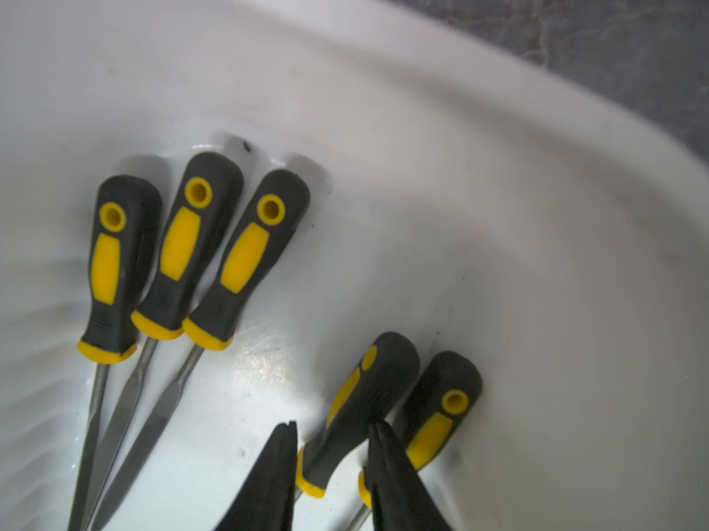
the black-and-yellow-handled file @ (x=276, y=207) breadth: 1.5cm.
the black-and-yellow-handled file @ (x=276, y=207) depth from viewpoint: 9.3cm.
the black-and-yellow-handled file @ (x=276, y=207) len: 6.3cm.
